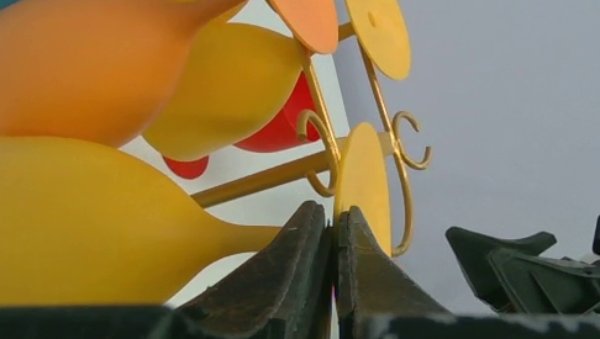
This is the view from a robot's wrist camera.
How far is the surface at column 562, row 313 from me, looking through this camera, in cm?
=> 42
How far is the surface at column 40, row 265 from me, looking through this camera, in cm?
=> 14
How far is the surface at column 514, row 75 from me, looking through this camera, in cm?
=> 88
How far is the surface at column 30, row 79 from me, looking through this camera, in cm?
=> 19
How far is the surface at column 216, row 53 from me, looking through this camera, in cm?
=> 32
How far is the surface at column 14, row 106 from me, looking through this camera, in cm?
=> 19
